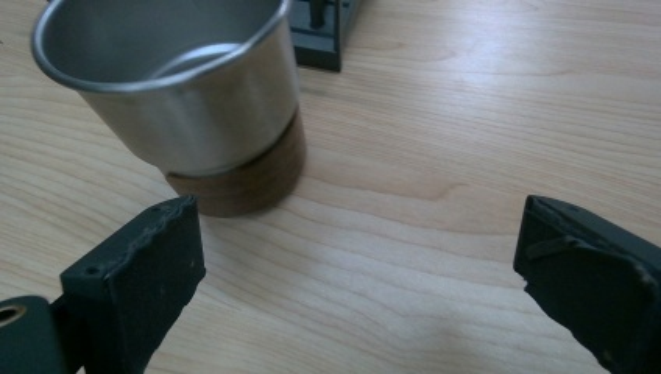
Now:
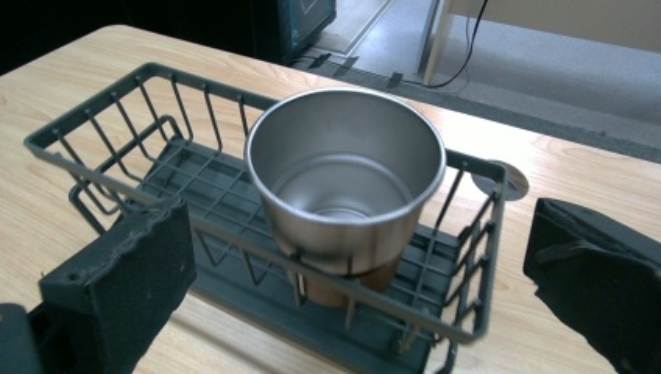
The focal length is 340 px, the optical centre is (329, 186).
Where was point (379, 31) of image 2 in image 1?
out of view
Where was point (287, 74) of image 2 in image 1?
out of view
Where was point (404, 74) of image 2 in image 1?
out of view
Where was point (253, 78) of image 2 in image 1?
out of view
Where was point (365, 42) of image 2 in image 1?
out of view
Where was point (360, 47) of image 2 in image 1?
out of view
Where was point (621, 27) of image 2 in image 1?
out of view
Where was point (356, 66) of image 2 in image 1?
out of view
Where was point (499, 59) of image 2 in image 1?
out of view
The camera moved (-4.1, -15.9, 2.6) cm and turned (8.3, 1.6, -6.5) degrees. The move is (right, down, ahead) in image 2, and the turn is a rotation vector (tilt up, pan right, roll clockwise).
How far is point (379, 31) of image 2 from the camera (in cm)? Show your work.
Match in image 1: out of view, so can't triangulate
Depth by eye ≈ 194.3 cm
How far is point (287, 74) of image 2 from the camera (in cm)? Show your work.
Match in image 1: out of view, so can't triangulate
Depth by eye ≈ 41.4 cm
